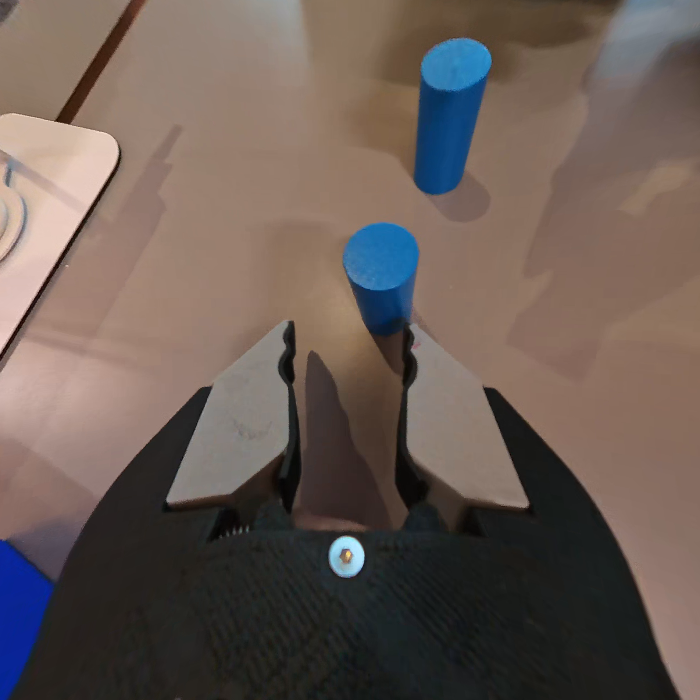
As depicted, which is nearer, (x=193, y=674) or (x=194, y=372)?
(x=193, y=674)

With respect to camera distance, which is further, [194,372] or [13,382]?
[13,382]

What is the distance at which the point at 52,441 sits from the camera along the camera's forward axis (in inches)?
7.39

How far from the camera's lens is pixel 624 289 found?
15.4cm

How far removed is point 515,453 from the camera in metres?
0.072

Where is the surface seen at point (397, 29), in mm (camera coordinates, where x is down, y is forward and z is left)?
(-241, 224, -35)

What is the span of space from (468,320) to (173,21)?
37.8 centimetres

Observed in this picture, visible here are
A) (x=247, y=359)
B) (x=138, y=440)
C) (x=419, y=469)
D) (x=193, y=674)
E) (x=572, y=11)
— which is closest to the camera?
(x=193, y=674)

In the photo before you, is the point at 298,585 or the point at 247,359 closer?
the point at 298,585

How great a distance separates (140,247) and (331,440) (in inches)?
7.66

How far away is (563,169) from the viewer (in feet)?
0.575

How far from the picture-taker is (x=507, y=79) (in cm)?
19.7

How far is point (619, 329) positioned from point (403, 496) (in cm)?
14.9

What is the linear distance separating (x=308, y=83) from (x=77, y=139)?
200 mm

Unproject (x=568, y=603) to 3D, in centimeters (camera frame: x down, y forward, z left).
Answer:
(4.1, 4.7, -3.5)

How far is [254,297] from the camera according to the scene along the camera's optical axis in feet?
0.620

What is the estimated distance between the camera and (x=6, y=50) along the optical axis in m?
0.305

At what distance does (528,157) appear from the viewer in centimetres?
18.1

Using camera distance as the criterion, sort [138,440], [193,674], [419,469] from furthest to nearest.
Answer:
[138,440], [419,469], [193,674]

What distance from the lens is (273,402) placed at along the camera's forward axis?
87 millimetres

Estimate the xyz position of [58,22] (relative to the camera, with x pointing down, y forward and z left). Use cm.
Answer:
(-33.2, 30.2, 29.7)

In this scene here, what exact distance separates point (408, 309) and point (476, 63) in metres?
0.109

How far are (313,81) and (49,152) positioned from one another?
0.753ft
